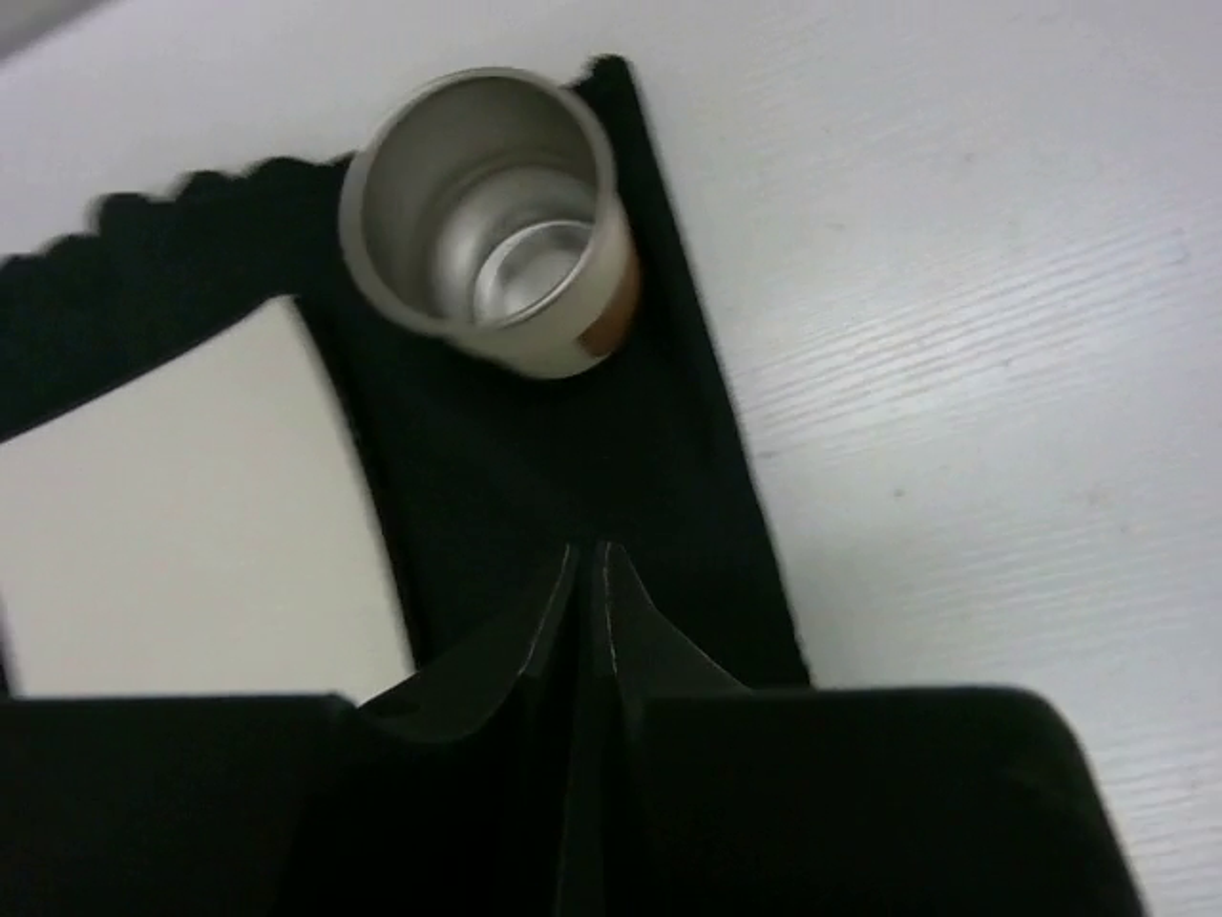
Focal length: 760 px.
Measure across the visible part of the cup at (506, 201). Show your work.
Real size ≈ 7.5 cm
Edge pixels: (450, 342), (553, 85)
Apparent size = √((553 − 450)² + (342 − 85)²) = 277 px
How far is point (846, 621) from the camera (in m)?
0.262
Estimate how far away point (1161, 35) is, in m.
0.243
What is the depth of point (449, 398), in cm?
28.8
